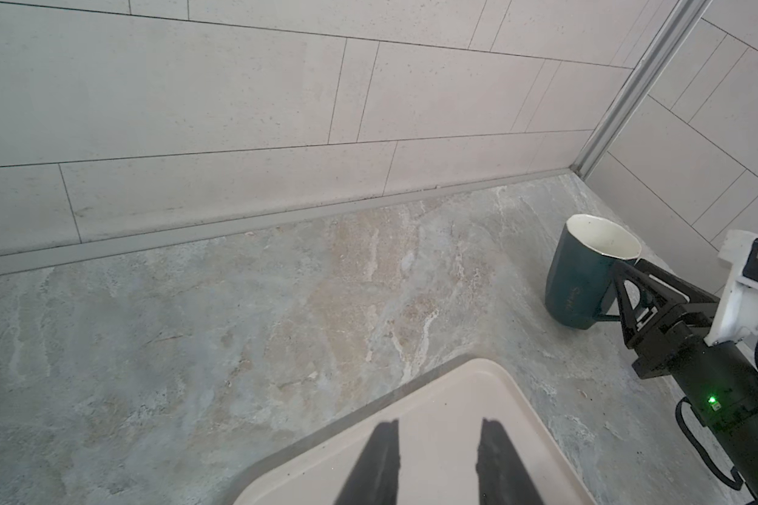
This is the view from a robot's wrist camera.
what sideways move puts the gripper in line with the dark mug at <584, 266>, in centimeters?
right 16.5 cm
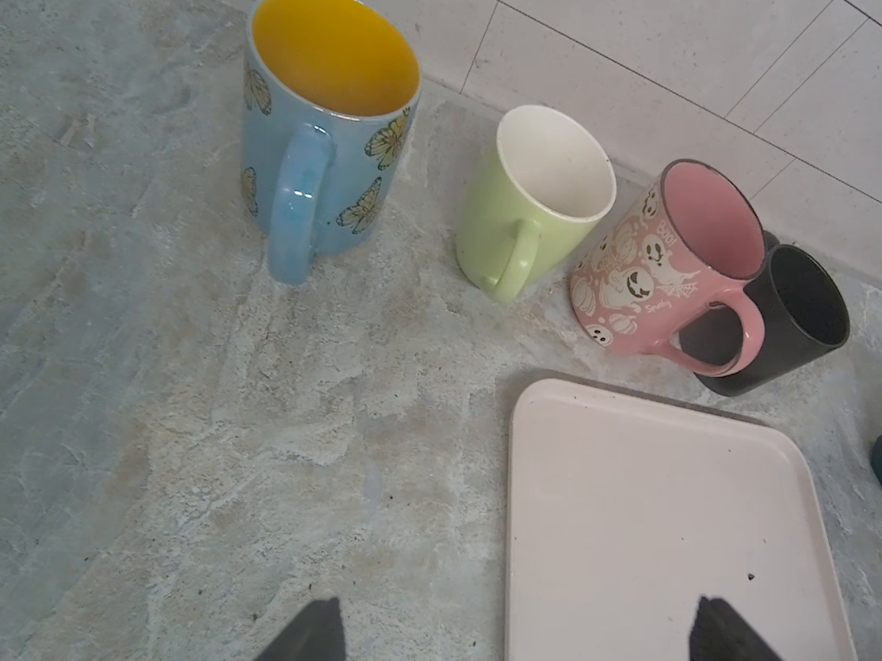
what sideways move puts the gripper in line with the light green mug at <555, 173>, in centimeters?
right 3.0 cm
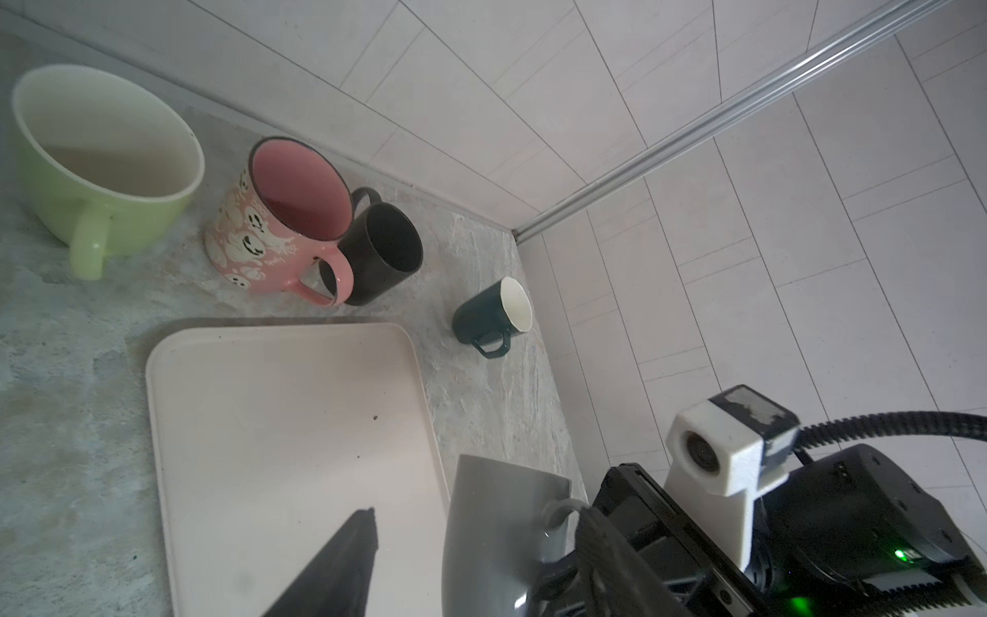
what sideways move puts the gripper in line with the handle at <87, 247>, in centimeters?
left 21.7 cm
